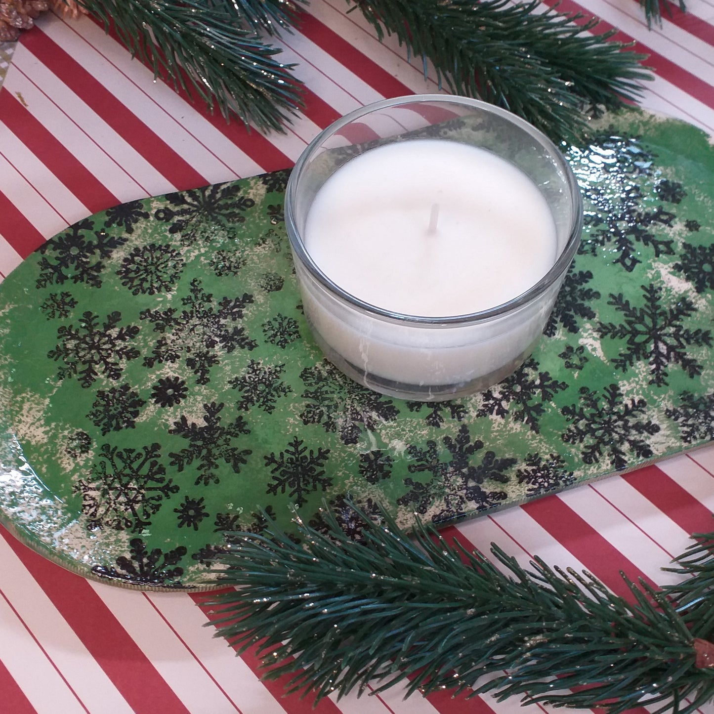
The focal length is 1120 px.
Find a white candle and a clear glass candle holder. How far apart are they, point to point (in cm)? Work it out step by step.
White candle: pixel (431, 243), depth ≈ 29.2 cm
Clear glass candle holder: pixel (428, 336), depth ≈ 27.6 cm
Offset across the image ≈ 2.5 cm
Depth offset = 29.2 - 27.6 = 1.6 cm
Total distance = √(offset across the image² + depth offset²) = √(2.5² + 1.6²) = 3.0 cm
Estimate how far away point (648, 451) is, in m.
0.304
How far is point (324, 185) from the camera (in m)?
0.309
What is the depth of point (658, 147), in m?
0.346
